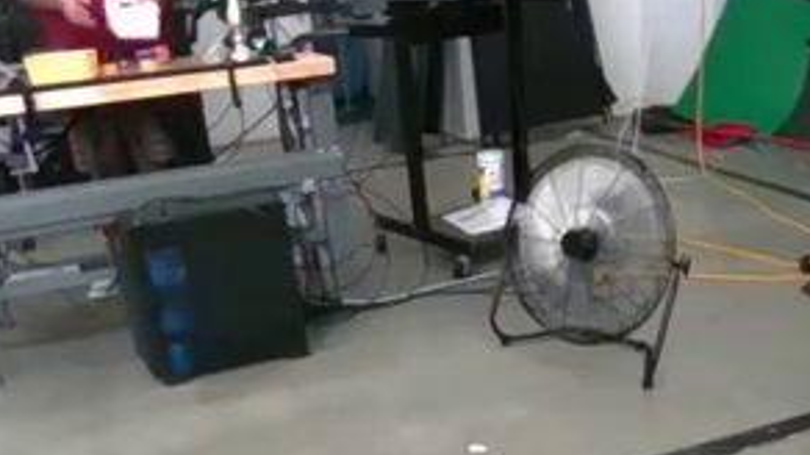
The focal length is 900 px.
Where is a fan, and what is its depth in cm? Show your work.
Pixel: (592, 262)
Edges: (570, 339), (625, 150)
Size in pixels = √((625 − 570)² + (339 − 150)²) = 197 px
True size ≈ 51.3 cm
Distance = focal length × true size / size in pixels = 900 × 51.3 / 197 = 234.4 cm
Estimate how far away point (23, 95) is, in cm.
227.1
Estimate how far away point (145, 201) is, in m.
2.449
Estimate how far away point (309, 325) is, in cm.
285.1
